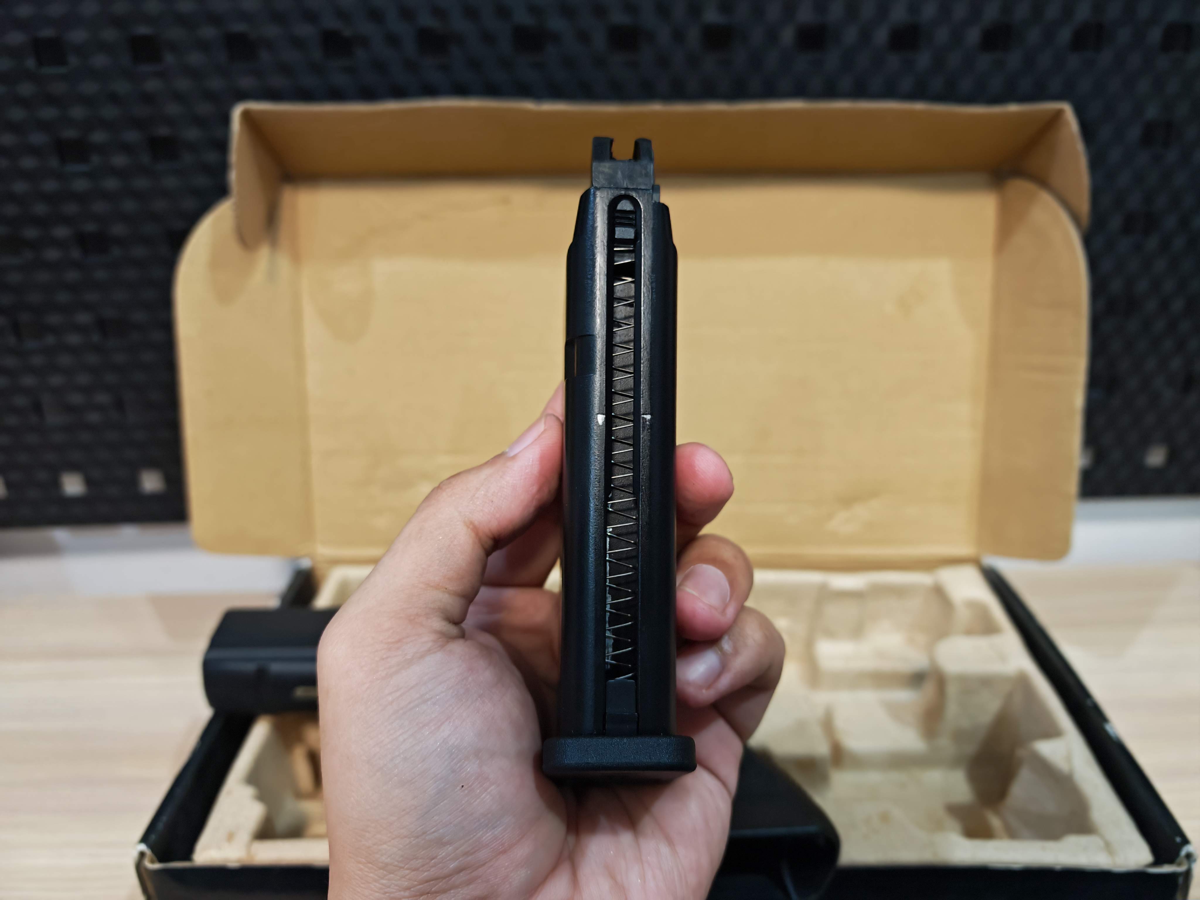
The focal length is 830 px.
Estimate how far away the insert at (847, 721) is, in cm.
32.0
